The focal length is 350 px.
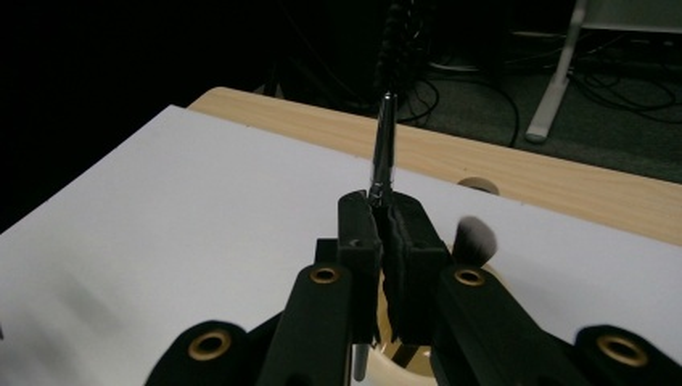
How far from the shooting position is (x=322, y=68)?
1.444 m

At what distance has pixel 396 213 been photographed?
0.093 m

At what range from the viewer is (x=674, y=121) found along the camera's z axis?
1.182 metres

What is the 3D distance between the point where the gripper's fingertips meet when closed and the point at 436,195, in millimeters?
283

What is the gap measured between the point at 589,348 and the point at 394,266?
40mm

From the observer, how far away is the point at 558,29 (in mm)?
1611

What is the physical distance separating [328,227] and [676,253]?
1.004ft

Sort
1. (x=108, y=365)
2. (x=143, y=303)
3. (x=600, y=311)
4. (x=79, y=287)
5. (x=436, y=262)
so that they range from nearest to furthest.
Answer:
1. (x=436, y=262)
2. (x=600, y=311)
3. (x=108, y=365)
4. (x=143, y=303)
5. (x=79, y=287)

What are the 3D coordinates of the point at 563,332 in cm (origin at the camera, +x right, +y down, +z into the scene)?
(17.4, 10.9, 27.0)

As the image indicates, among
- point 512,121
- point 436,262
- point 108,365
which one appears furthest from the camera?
point 512,121

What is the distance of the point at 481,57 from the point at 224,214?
1495 mm

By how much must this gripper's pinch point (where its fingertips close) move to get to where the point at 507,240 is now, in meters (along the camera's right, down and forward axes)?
(0.149, 0.039, 0.216)

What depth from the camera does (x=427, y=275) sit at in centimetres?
7.5

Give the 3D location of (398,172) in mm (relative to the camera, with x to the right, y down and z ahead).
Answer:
(68, -23, 413)

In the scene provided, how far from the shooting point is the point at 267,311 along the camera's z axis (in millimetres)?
332

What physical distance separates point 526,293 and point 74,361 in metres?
0.432

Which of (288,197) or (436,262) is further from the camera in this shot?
(288,197)

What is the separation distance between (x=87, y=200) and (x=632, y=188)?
0.689 metres

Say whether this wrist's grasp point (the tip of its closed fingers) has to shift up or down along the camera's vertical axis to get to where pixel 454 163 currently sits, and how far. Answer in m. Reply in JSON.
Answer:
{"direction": "up", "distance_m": 0.043}

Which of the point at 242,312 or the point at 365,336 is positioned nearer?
the point at 365,336

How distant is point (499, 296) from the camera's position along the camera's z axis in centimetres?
6.3

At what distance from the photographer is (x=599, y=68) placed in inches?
56.05

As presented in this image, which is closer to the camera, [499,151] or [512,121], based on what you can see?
[499,151]

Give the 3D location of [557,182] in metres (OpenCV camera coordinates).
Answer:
(0.240, -0.011, 0.384)

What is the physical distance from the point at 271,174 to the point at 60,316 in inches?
11.06

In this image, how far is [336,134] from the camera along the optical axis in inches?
20.29

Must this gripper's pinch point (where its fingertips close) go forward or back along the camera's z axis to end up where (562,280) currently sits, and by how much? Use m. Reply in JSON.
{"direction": "forward", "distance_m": 0.182}
